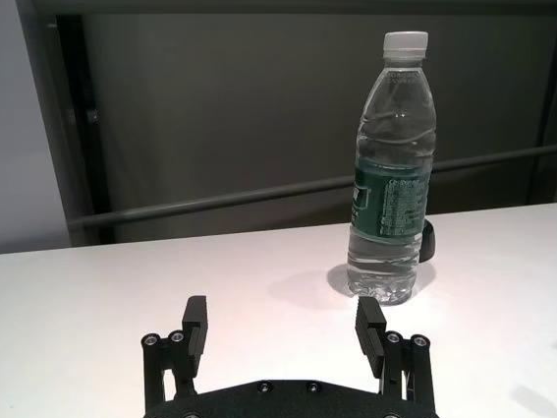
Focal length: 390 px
1. Tell me how far into the scene the surface at column 321, row 140 sits, measured from the camera. Measure in millimetres. Roughly is fine. Leave out the unit.
950
2. How far is the surface at column 516, row 29 from where the picture was taken, in millimetres? Roughly is fine. Leave out the unit.
1043
3. Looking at this photo, is the surface at column 509, row 149 or the surface at column 393, row 101 farther from where the picture was taken?
surface at column 509, row 149
4. So how far away from us is the bottle seen at column 393, row 184 in this picture, in millimetres? Roughly is fine. Leave out the unit.
293
5. How far from the camera would you say the surface at column 453, row 149 is, in millimetres? Roughly is fine. Leave out the unit.
1119
6. the surface at column 257, row 323 or the surface at column 485, row 88 nearer to camera
surface at column 257, row 323
